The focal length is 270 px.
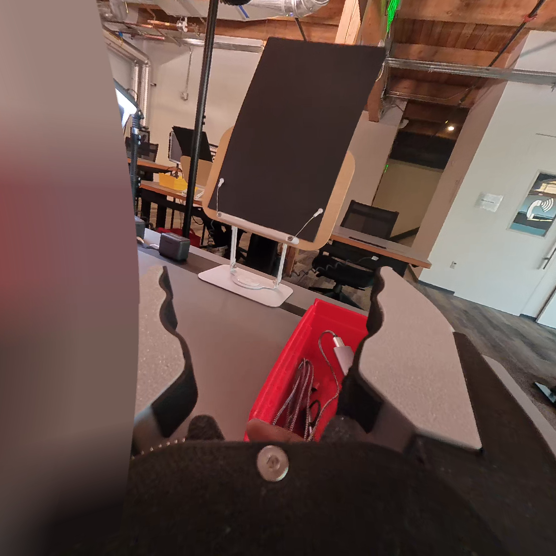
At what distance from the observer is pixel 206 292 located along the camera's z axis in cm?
60.2

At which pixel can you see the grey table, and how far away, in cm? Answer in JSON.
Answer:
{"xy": [236, 339], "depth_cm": 46.3}

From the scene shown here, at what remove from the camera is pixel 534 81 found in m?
3.435

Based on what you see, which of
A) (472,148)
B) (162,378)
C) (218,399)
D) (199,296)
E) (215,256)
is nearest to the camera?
(162,378)

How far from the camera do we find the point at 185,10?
3.269 m

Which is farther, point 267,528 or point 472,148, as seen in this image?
point 472,148

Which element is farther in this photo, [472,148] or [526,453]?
[472,148]

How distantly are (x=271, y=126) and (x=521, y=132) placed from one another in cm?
470.9

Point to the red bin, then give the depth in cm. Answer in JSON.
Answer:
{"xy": [284, 357], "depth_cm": 28.0}

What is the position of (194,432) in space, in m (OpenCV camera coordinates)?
(-0.018, 0.033, 0.057)

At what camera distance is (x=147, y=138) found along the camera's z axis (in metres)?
3.573

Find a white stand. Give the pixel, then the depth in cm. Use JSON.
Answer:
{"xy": [246, 280], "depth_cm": 71.2}

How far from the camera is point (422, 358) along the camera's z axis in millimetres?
77

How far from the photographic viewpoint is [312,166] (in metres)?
0.600

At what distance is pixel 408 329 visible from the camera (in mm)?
87

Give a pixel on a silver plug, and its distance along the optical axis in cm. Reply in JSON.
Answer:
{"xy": [343, 353], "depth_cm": 31.6}

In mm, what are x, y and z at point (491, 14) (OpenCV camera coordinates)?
(2332, -2883, 3013)

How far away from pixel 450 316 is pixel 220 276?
11.324ft

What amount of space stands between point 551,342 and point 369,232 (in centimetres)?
288.7

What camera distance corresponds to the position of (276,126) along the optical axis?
0.629 meters

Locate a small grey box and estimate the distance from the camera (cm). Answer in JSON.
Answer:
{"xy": [173, 246], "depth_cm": 72.2}

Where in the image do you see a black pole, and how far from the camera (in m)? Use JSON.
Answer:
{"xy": [201, 115], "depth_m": 1.630}

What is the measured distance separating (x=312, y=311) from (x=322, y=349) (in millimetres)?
72
